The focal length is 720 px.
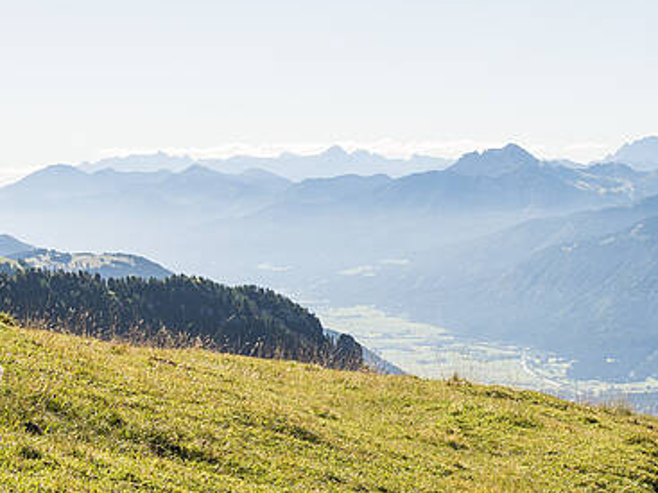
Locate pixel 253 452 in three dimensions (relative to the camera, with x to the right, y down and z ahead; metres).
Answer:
(-1.27, 3.83, 13.89)

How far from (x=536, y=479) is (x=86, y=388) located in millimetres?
9245

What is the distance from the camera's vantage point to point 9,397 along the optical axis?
1367cm

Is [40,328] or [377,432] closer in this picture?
[377,432]

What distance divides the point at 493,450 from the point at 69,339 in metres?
11.7

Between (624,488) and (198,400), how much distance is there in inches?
370

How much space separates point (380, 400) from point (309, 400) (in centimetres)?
308

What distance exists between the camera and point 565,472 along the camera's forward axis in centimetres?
1547

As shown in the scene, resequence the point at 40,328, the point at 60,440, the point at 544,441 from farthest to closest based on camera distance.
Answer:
the point at 40,328
the point at 544,441
the point at 60,440

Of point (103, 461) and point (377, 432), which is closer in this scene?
point (103, 461)

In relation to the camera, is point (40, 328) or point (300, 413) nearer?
point (300, 413)

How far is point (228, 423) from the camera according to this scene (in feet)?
49.4

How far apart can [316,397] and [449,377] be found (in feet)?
24.6

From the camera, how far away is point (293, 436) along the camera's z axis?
15.3 meters

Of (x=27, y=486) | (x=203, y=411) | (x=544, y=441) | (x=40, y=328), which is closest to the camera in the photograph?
(x=27, y=486)

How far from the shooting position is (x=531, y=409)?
2196 centimetres

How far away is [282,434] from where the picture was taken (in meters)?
15.2

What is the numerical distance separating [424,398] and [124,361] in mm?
8580

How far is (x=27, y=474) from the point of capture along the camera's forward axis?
10.9 meters

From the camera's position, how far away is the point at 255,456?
45.1 feet

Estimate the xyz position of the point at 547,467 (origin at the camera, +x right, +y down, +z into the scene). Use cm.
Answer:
(507, 515, 1597)

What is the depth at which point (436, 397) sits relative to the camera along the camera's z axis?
73.2 feet

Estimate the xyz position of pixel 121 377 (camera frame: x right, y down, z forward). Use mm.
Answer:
(-4162, 2759, 16284)
